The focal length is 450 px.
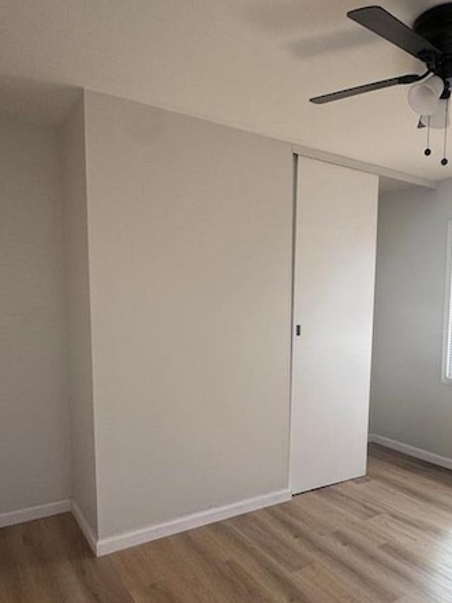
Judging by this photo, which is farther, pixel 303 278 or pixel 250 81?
pixel 303 278

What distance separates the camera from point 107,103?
2572 mm

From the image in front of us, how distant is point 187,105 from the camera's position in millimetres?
2638

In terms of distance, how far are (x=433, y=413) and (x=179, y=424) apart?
2.32 metres

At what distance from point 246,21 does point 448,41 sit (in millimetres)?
746

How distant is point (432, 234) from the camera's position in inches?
149

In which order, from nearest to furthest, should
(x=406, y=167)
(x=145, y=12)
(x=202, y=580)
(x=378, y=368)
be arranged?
(x=145, y=12) → (x=202, y=580) → (x=406, y=167) → (x=378, y=368)

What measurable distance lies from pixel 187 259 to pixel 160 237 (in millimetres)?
192

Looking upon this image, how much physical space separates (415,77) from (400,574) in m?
2.28

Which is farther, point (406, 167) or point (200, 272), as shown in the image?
point (406, 167)

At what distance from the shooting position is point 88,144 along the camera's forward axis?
252 centimetres

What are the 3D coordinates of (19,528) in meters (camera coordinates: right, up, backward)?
(-1.22, -1.40, -2.88)

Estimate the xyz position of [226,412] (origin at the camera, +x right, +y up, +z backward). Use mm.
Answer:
(26, -717, -2844)

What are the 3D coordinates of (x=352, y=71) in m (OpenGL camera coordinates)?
(0.60, 1.02, -2.09)

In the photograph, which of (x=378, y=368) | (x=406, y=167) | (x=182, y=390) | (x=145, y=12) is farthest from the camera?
(x=378, y=368)

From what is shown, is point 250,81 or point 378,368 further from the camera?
point 378,368

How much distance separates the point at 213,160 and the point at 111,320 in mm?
1107

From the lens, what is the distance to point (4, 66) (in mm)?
2367

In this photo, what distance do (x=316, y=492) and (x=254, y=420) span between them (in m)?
0.81

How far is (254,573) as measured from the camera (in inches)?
87.2

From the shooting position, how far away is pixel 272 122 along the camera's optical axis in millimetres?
2758

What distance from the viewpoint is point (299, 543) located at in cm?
247

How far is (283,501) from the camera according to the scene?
303 centimetres
